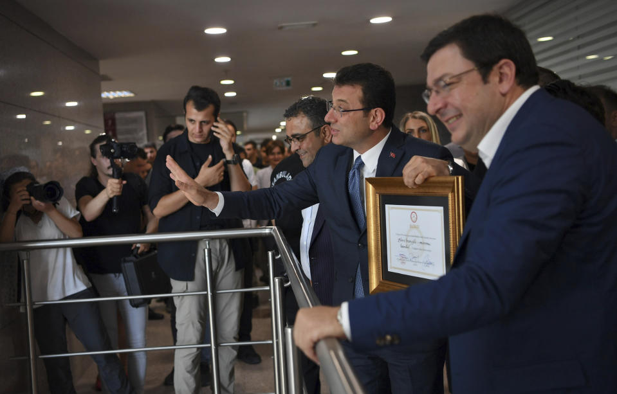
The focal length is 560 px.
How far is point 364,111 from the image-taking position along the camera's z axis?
80.7 inches

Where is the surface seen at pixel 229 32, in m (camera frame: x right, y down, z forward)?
(-0.78, -1.62, 5.50)

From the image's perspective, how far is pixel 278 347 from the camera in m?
2.55

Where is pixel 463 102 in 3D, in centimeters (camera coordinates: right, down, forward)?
(32, -20, 116)

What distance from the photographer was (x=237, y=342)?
2738 mm

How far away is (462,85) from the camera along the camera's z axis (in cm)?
116

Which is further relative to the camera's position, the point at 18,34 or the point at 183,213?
the point at 18,34

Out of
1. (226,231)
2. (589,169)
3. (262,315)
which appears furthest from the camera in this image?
(262,315)

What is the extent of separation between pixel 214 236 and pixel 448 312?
6.02 ft

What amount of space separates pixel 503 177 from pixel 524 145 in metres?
0.07

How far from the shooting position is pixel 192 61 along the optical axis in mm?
6945

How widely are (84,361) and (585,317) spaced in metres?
4.27

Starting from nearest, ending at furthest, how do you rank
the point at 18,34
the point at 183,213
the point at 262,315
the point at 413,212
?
the point at 413,212, the point at 183,213, the point at 18,34, the point at 262,315

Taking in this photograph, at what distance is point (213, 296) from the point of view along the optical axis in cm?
280

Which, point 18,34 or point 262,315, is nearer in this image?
point 18,34

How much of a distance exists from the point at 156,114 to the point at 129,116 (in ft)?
2.58

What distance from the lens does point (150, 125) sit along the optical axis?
10.9m

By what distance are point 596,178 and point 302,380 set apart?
89 cm

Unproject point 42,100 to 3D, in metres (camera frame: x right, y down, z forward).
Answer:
(-1.98, -0.72, 4.16)

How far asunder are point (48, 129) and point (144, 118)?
677 cm

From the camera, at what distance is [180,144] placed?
3.34 m

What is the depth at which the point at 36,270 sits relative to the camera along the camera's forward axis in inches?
129
